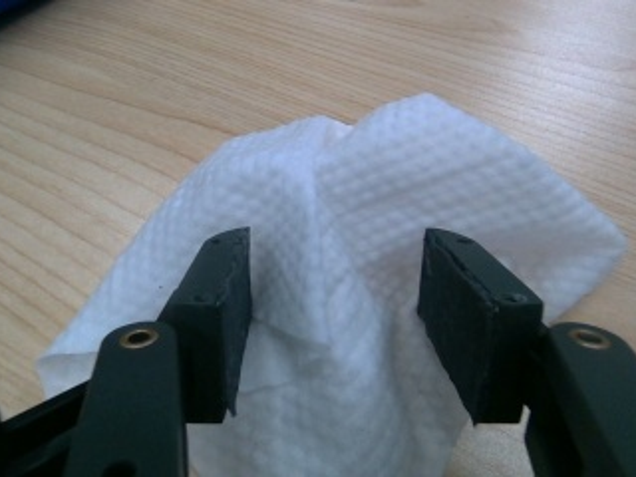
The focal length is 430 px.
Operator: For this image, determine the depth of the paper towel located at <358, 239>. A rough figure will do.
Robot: Approx. 10 cm.
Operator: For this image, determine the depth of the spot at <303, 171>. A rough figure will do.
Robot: Approx. 10 cm.
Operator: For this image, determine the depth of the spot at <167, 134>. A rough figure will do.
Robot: Approx. 14 cm.
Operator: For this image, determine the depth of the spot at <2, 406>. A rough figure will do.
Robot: Approx. 10 cm.
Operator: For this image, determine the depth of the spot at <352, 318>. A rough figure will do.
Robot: Approx. 9 cm.
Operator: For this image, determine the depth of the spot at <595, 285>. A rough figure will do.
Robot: Approx. 11 cm.
